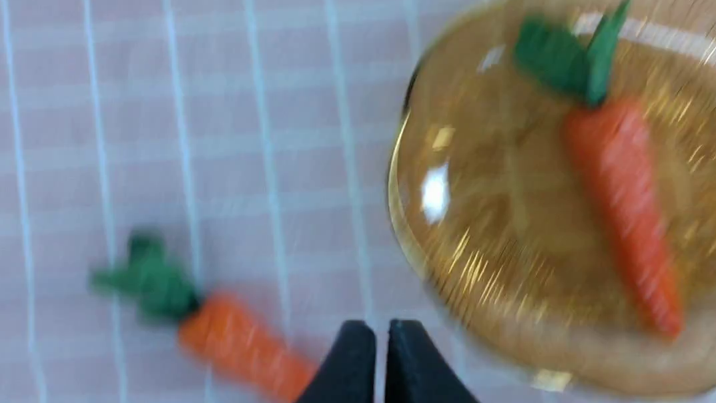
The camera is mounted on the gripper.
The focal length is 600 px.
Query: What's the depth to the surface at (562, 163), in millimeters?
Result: Estimated at 355 millimeters.
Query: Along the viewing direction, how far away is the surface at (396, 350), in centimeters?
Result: It's roughly 10.0 centimeters from the lens.
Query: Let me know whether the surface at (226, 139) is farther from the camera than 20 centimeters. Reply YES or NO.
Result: YES
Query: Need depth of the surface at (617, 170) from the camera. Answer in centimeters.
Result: 32.0 centimeters.
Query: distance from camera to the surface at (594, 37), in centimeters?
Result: Maybe 33.4 centimeters.
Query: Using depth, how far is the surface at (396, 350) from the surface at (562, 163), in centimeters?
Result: Straight line: 28.4 centimeters.
